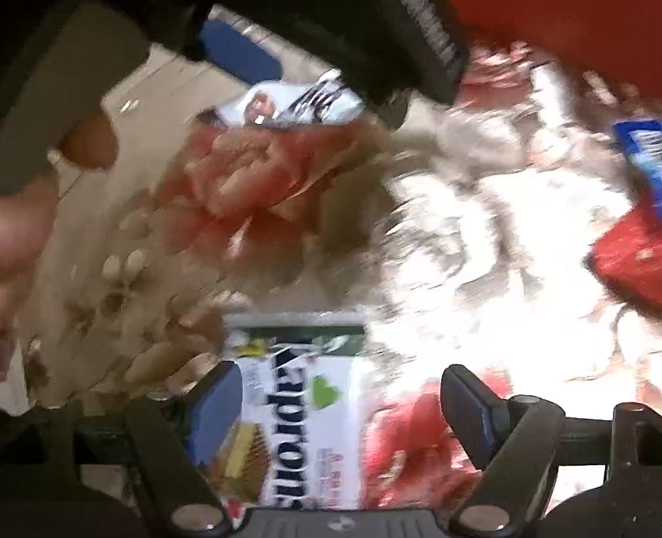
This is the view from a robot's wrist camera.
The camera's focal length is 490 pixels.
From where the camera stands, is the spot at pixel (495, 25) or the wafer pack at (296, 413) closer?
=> Checking the spot at pixel (495, 25) against the wafer pack at (296, 413), the one with less depth is the wafer pack at (296, 413).
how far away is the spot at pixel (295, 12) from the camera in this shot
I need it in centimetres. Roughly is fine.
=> Relative to the camera, the spot at pixel (295, 12) sits at a depth of 8 cm.
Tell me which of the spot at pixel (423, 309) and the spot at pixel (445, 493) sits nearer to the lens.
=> The spot at pixel (423, 309) and the spot at pixel (445, 493) differ in depth, and the closer of them is the spot at pixel (445, 493).
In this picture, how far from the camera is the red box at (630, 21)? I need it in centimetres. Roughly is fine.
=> Measured from the camera, the red box at (630, 21) is 19 cm away.
